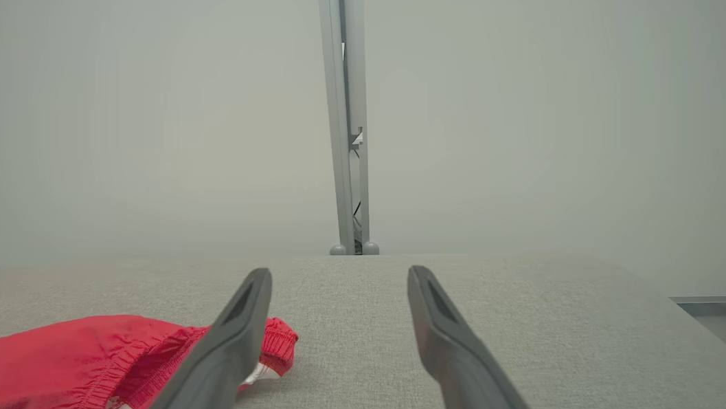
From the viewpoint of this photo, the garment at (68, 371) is 0.218 m away.
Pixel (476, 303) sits 0.369 m from the camera.
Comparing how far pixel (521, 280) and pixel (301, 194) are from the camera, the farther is pixel (301, 194).
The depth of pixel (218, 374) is 0.066 m.
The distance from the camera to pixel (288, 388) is 0.258 m.
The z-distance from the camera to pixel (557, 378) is 0.272 m.
